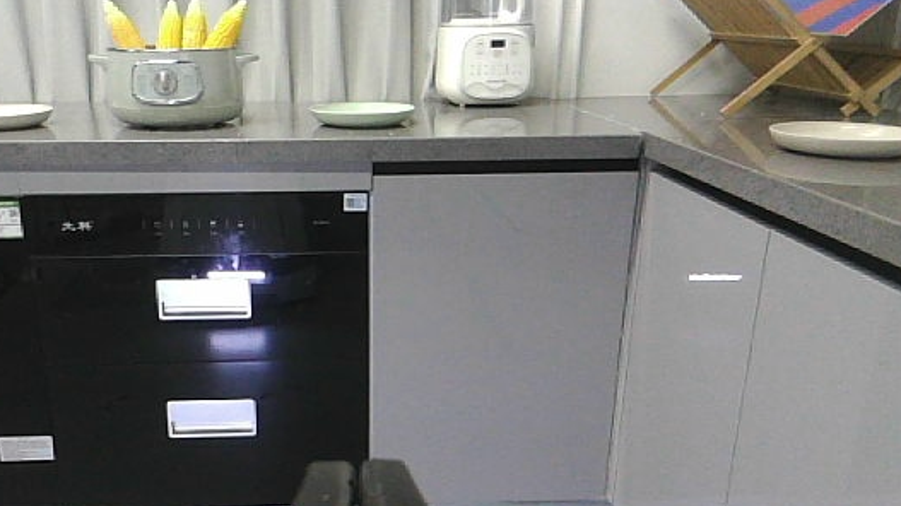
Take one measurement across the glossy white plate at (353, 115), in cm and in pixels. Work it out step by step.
Physical span ≈ 17.2 cm
Endpoints: (313, 115), (409, 115)
Span in pixels = 409 - 313 = 96 px
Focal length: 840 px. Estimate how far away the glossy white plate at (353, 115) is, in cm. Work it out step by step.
Depth = focal length · physical span / span in pixels = 840 · 17.2 / 96 = 150.5 cm
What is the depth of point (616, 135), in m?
1.410
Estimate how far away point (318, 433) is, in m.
1.603
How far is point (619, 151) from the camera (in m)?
1.422
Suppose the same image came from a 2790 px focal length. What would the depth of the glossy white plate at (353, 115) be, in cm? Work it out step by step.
Depth = focal length · physical span / span in pixels = 2790 · 17.2 / 96 = 499.9 cm
